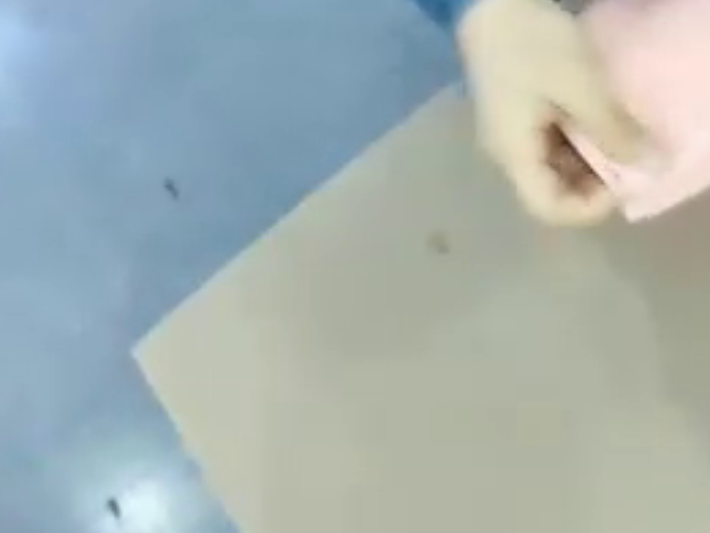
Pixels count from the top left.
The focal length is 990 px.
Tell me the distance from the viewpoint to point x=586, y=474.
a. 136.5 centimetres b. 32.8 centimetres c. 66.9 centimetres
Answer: c
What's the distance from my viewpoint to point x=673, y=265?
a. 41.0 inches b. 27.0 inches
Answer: b
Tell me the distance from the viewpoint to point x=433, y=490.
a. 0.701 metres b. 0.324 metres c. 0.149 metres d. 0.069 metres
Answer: a
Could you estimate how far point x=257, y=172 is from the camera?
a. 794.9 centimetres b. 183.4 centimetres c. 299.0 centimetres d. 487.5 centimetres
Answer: b
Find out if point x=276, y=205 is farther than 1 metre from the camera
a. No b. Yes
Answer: b
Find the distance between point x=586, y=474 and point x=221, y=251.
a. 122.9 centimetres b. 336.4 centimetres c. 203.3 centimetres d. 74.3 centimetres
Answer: a
